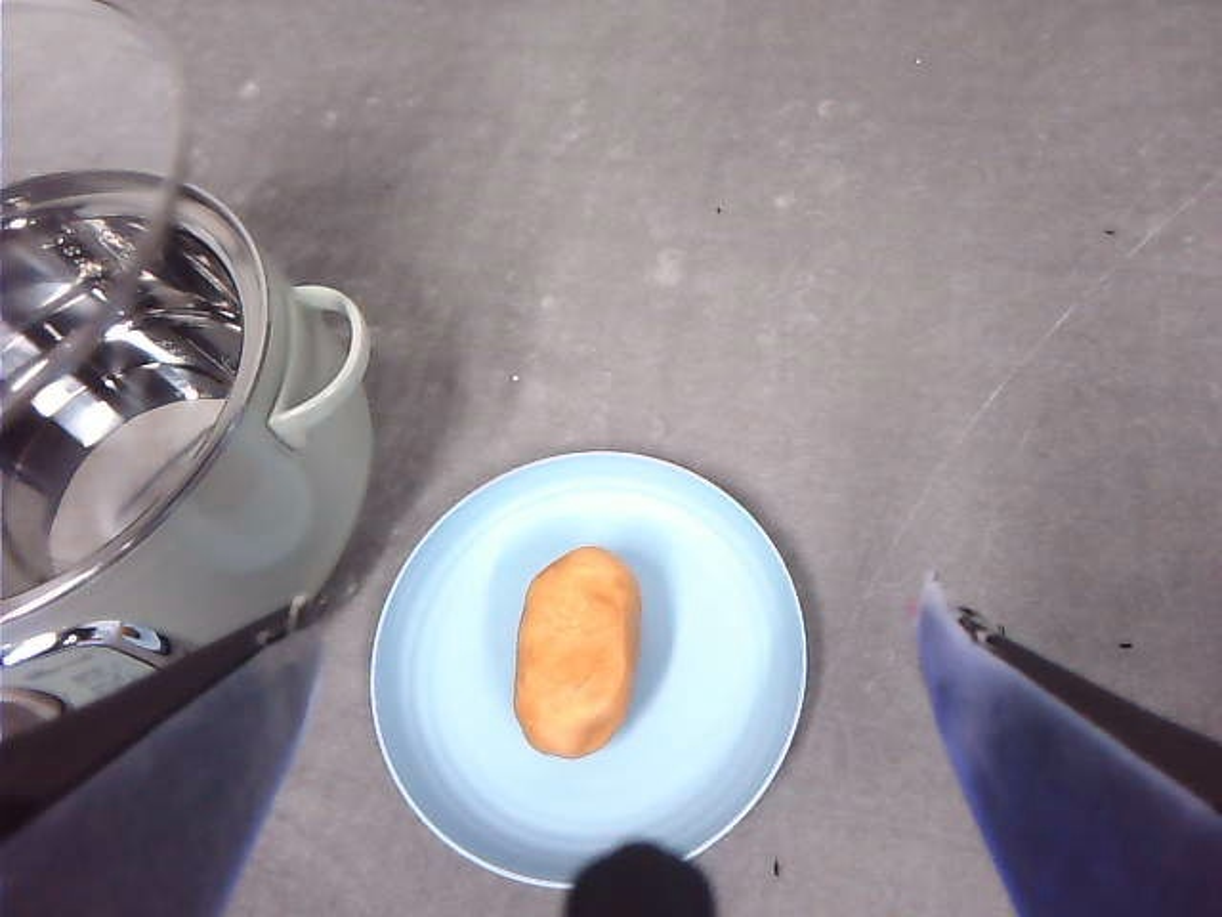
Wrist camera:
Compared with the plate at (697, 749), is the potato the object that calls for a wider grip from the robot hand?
no
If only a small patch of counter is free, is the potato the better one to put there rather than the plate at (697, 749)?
yes
